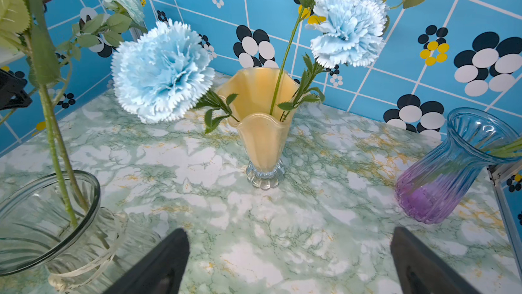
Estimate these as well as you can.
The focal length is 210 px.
- TCP approach offset of the blue vase seen at (446, 169): 9.2 inches
- tool tip to the yellow vase seen at (262, 130): 9.4 inches
- the blue vase seen at (446, 169) lateral side vs the fingertips: right
